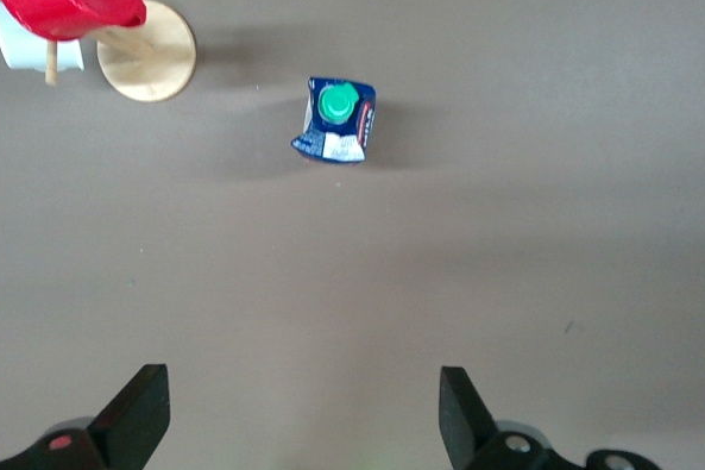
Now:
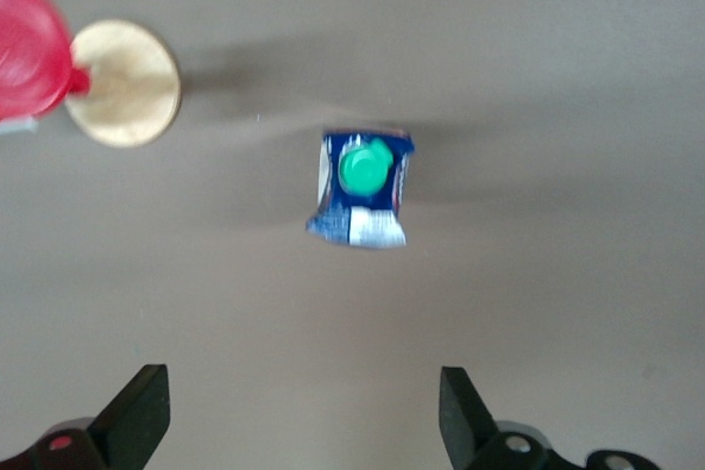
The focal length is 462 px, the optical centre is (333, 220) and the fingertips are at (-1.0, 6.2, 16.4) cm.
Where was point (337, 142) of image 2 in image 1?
[318, 83]
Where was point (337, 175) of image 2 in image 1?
[316, 105]
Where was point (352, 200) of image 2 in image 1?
[327, 126]
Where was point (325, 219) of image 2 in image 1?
[306, 139]
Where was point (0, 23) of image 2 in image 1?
out of view
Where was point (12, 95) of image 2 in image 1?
[99, 5]
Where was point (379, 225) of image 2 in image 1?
[346, 146]
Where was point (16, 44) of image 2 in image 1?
out of view
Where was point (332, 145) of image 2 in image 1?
[314, 85]
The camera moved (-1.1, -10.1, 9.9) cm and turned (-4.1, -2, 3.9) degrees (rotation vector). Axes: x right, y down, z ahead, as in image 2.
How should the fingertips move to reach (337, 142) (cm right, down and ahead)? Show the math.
Match in image 1: (318, 83)
Lens distortion: small
With the camera's turn undone = (318, 83) rotated by (4.1, 2, -3.9) degrees = (323, 47)
Shift in y = 47 − 142 = -95 px
Pixels from centre = 47 − 220 = -173 px
Depth = (focal length × move down − pixels from centre × move ahead) ÷ shift = (462 × (-10.1) − (-173) × 9.9) ÷ (-95) = (-4666.2 − (-1712.7)) ÷ (-95) = -2953.5 ÷ (-95) = 31.1 cm
Right of the camera = (x − centre x) × depth ÷ focal length = (337 − 333) × 31.1 ÷ 462 = 0.3 cm
Down from the camera = (y − centre y) × depth ÷ focal length = (142 − 220) × 31.1 ÷ 462 = -5.3 cm
Offset = (right, down, depth) − fingertips = (0.3, -5.3, 31.1) − (-1.0, 6.2, 16.4) = (1.3, -11.5, 14.7) cm
Between the fingers? no
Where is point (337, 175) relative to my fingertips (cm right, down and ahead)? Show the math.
Match in image 1: (316, 105)
Lens distortion: small
With the camera's turn undone = (316, 105) rotated by (4.1, 2, -3.9) degrees = (323, 70)
Shift in y = 70 − 175 = -105 px
Pixels from centre = 70 − 220 = -150 px
Depth = (focal length × move down − pixels from centre × move ahead) ÷ shift = (462 × (-10.1) − (-150) × 9.9) ÷ (-105) = (-4666.2 − (-1485)) ÷ (-105) = -3181.2 ÷ (-105) = 30.3 cm
Right of the camera = (x − centre x) × depth ÷ focal length = (337 − 333) × 30.3 ÷ 462 = 0.3 cm
Down from the camera = (y − centre y) × depth ÷ focal length = (175 − 220) × 30.3 ÷ 462 = -3.0 cm
Offset = (right, down, depth) − fingertips = (0.3, -3.0, 30.3) − (-1.0, 6.2, 16.4) = (1.3, -9.2, 13.9) cm
Between the fingers? no
